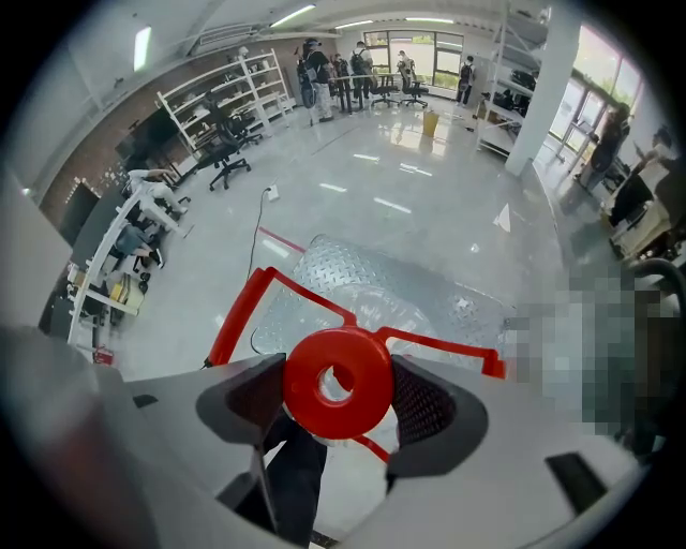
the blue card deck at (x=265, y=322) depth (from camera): no blue card deck in view
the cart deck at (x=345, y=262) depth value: 73.1cm
